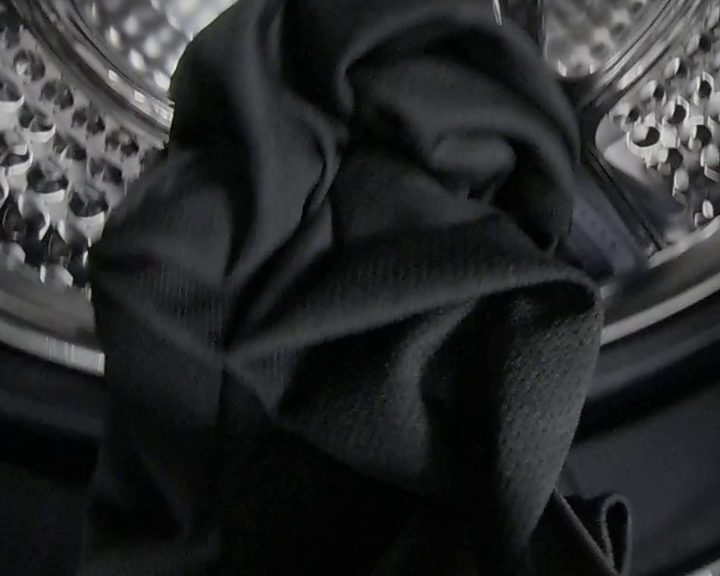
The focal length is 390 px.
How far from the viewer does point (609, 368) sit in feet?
0.346

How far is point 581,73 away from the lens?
0.260 meters

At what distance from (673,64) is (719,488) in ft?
1.000

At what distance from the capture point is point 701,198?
189 mm

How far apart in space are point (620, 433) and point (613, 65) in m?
0.311

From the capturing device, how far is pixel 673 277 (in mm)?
111

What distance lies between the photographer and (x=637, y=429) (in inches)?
3.64

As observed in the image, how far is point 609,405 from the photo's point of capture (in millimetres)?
101

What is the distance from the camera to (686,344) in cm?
9.6

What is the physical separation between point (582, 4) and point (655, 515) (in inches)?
12.45

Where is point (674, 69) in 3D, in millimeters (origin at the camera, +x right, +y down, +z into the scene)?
(231, -170, 205)

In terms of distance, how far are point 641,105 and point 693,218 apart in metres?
0.109

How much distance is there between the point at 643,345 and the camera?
0.104 metres

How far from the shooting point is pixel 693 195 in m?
0.194

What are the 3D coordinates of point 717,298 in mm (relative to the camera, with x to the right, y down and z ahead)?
(115, 6, 94)

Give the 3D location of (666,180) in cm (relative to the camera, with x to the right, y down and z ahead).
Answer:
(21.3, -7.6, 21.4)

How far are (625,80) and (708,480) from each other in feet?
1.023
